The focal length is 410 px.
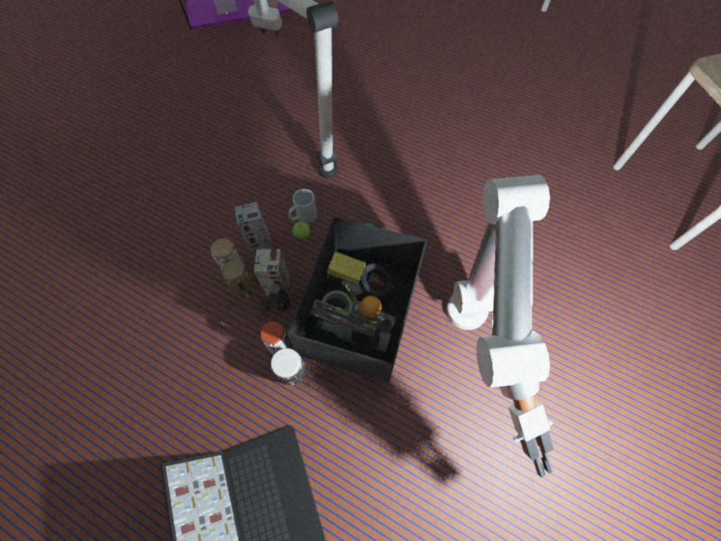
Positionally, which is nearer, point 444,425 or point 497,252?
point 497,252

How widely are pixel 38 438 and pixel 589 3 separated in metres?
2.978

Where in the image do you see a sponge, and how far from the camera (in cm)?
(346, 268), 125.1 cm

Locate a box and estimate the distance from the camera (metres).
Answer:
(252, 226), 1.339 metres

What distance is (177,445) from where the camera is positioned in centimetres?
120.3

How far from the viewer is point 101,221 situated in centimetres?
155.4

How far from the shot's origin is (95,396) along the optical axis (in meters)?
1.268

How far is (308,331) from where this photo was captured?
1.348 metres

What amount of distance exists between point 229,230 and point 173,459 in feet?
2.536

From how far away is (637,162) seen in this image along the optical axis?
166.1 centimetres

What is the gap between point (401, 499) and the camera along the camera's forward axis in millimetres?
1137

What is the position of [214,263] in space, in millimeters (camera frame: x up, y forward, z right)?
(24, 1470, -520)

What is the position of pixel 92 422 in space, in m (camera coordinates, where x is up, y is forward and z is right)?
(-0.453, 1.234, -0.799)

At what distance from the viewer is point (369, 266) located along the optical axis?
1.318m

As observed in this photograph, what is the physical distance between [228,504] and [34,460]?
592 millimetres

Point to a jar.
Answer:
(224, 252)

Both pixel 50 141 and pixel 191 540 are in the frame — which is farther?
pixel 50 141

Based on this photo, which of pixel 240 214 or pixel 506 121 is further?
pixel 506 121

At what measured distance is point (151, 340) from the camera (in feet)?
4.414

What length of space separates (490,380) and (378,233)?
0.623 meters
